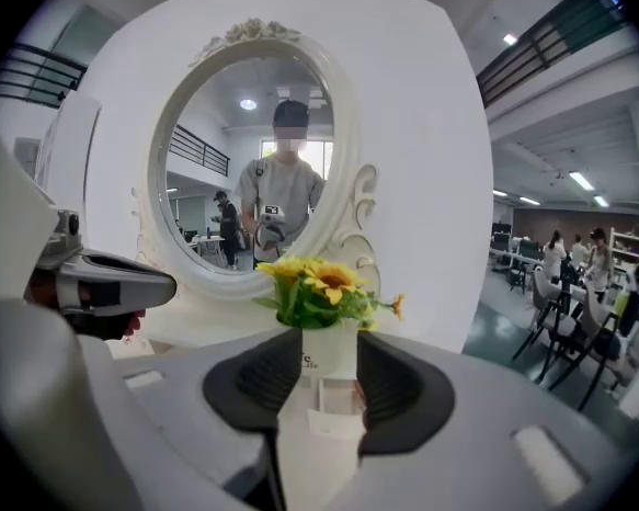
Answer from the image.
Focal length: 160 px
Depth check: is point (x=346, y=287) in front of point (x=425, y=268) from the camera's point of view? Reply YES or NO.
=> YES
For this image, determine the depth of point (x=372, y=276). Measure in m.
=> 0.318
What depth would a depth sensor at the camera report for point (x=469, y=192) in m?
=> 0.296
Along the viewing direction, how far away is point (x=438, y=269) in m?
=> 0.331
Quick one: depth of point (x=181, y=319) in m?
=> 0.318
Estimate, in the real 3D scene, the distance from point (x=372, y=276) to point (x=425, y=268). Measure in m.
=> 0.133
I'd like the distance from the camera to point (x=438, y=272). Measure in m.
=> 0.333
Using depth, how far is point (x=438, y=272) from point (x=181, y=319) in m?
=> 0.617
